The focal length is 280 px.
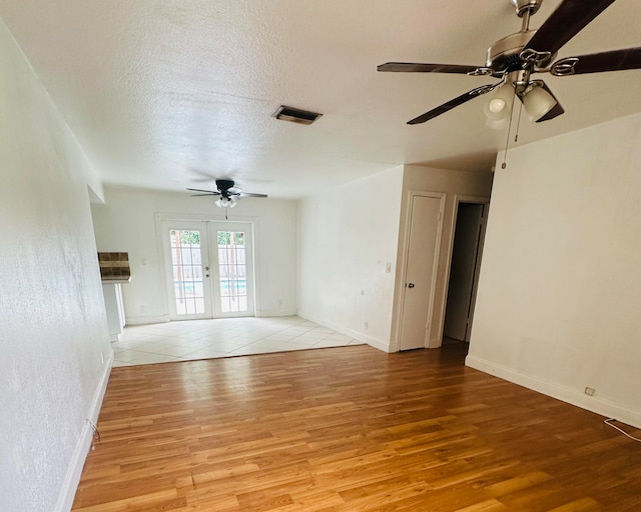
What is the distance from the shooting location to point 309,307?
5.80m

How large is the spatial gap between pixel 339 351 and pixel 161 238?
3901 millimetres

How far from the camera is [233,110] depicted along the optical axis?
1966mm

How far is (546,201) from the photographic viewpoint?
8.73 ft

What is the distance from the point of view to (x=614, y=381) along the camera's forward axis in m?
2.27

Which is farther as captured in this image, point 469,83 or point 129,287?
point 129,287

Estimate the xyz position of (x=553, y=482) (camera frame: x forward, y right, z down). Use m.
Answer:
(1.69, 1.43, 1.39)

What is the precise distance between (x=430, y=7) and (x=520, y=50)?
1.28 ft

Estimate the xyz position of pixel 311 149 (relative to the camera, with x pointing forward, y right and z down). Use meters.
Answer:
(2.83, -0.09, -1.10)

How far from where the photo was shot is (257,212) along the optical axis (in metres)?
5.84

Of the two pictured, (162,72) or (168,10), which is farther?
(162,72)

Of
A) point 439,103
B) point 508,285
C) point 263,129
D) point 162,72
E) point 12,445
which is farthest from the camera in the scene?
point 508,285

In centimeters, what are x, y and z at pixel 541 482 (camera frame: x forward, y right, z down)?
(169, 135, 139)

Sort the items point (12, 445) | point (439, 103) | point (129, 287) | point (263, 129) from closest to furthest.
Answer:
point (12, 445)
point (439, 103)
point (263, 129)
point (129, 287)

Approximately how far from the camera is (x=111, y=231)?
16.0 ft

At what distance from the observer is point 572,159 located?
2473 millimetres

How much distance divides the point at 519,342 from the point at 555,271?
32.2 inches

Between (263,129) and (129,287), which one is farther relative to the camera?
(129,287)

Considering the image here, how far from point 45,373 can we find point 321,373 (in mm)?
2370

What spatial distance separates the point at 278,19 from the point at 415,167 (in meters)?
2.69

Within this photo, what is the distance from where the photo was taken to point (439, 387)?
9.32 feet

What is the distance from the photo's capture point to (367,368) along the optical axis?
3.29m

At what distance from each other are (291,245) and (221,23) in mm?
5077
